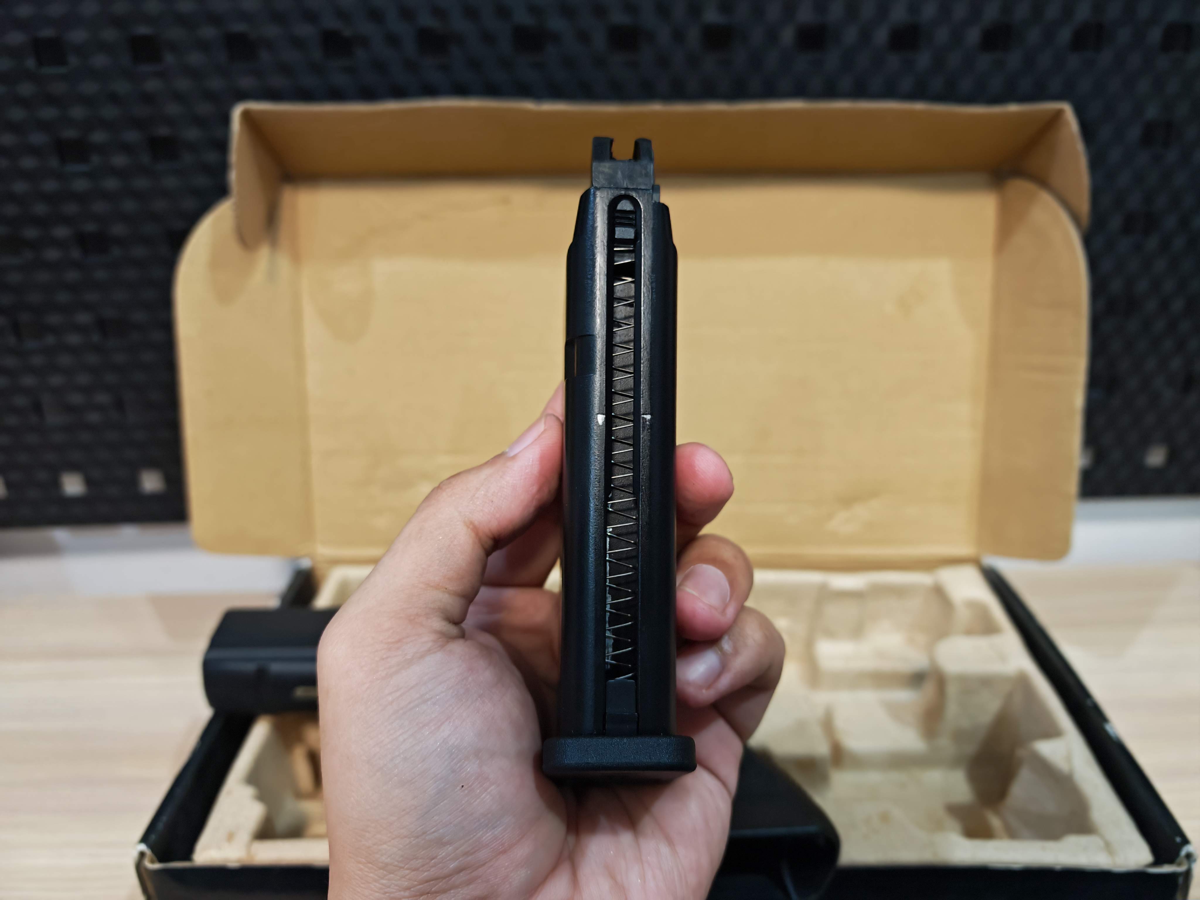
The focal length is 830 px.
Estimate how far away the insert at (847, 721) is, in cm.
32.0
